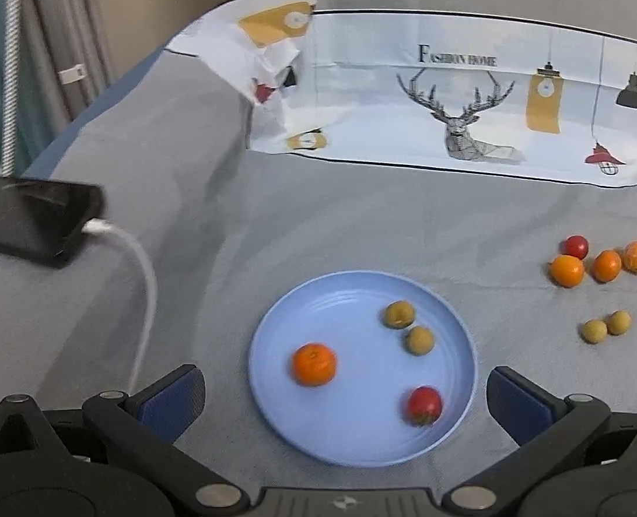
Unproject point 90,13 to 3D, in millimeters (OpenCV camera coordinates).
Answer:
(-517, -544, 758)

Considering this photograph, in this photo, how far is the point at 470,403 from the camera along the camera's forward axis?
31.7cm

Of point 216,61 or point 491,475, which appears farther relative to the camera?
point 216,61

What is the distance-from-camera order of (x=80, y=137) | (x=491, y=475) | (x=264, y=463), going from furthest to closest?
(x=80, y=137), (x=264, y=463), (x=491, y=475)

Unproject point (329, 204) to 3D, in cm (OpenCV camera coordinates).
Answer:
(1.3, -6.5, 52.2)

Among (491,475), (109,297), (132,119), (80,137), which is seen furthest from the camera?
(132,119)

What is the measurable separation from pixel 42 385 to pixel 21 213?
142mm

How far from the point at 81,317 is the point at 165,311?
10.3 cm

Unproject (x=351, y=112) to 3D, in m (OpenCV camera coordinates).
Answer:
(0.049, -0.227, 0.651)

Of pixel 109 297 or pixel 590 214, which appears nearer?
pixel 109 297

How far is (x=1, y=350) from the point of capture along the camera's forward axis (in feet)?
0.716

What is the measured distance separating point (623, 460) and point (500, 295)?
387 millimetres

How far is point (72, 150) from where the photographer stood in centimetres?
33.9

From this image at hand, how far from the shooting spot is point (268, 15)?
54.1 cm

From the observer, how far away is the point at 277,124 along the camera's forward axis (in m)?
0.611

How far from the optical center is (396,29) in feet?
1.898

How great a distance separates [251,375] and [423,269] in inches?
8.44

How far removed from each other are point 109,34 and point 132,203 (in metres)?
0.777

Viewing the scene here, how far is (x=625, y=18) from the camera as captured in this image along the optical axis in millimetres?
477

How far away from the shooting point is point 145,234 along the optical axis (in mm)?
326

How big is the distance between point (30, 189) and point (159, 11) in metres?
0.685

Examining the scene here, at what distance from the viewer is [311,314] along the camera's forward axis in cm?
40.3

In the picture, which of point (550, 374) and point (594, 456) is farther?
point (550, 374)
